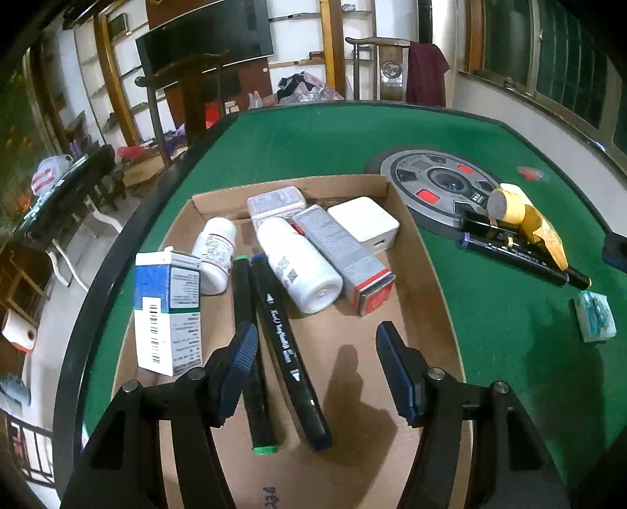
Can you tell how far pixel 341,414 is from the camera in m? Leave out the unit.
0.126
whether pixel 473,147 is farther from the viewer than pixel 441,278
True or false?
True
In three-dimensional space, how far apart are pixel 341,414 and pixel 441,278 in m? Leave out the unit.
0.135
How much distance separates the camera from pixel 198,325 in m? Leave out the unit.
0.153
